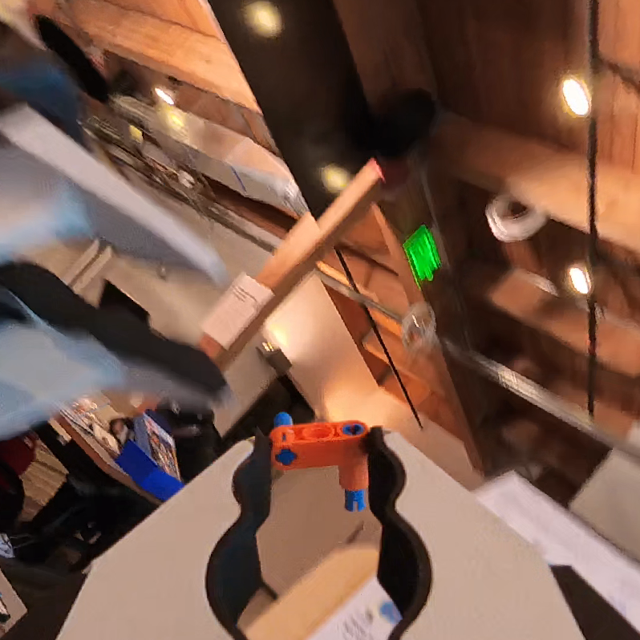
Question: Tell me the distance from the viewpoint to the point at (580,546). Give it in cm. Roughly is fine. Leave out the unit.
Answer: 58

Question: Looking at this photo, what's the depth of the point at (98,380)? Give it in cm. Roughly is fine. Leave out the unit.
Answer: 19

Question: Is the point at (57,330) out past 30cm from the camera?
Answer: No

Question: I need the actual distance from the point at (57,330) to the point at (69,148), not the on-screen one. Give it in cm. Roughly is fine. Leave out the unit.
Answer: 5

Question: How far into the scene is the point at (134,212), counting from the camera? Give it in cm. Roughly is fine. Leave out the unit.
Answer: 17

Question: In the actual world, the point at (580,546) is how far from the point at (98,380)? Give it in cm. Roughly is fine. Leave out the unit.
Answer: 54

Question: quick q: the point at (69,148) under 41cm from the cam?
Answer: Yes

